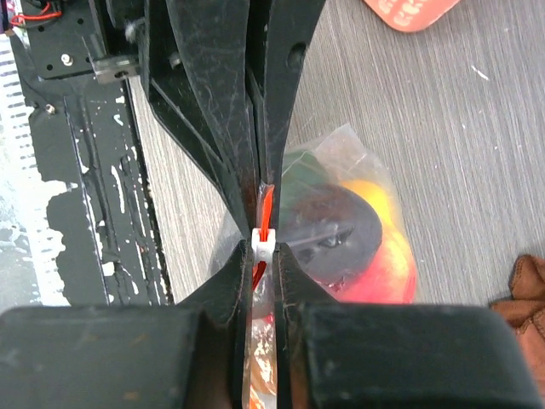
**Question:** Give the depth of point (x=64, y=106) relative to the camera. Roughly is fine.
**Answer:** 345 mm

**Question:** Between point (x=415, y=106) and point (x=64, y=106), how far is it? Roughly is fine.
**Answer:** 372 mm

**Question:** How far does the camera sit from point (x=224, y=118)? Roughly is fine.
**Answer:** 111 mm

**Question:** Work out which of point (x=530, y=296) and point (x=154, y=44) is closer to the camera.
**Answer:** Point (x=154, y=44)

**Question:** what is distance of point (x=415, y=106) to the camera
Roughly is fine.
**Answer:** 359 mm

